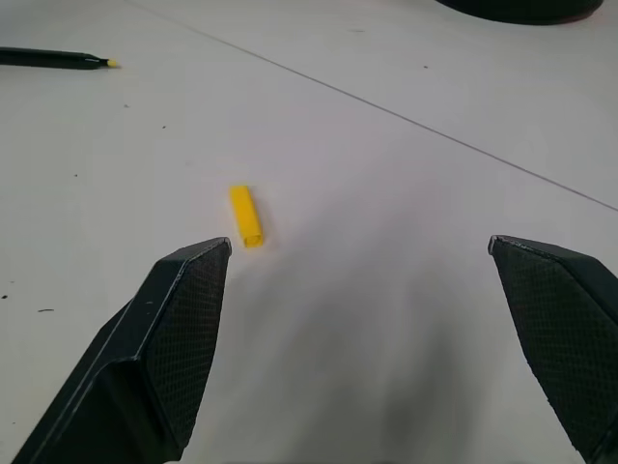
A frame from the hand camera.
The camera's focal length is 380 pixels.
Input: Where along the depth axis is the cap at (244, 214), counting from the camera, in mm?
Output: 169 millimeters.
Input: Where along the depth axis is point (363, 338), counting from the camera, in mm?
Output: 137 millimeters.
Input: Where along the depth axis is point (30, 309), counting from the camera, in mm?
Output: 137 millimeters.
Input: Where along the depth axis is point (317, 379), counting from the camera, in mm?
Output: 126 millimeters.
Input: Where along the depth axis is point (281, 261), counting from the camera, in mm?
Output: 158 millimeters.
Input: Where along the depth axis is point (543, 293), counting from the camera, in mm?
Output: 80 millimeters.
